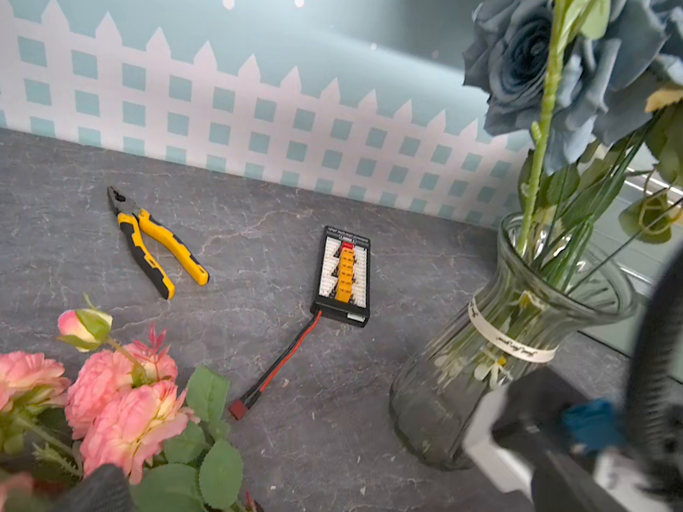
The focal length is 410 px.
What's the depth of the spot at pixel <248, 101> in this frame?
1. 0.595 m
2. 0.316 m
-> 1
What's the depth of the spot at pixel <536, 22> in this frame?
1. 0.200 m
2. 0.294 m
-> 1
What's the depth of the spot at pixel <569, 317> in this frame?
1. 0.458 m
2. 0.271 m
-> 2
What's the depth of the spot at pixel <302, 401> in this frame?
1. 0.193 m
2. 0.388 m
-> 2
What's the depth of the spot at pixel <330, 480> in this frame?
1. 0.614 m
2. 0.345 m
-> 2
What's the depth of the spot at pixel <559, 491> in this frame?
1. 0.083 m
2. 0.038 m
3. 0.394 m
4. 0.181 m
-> 1
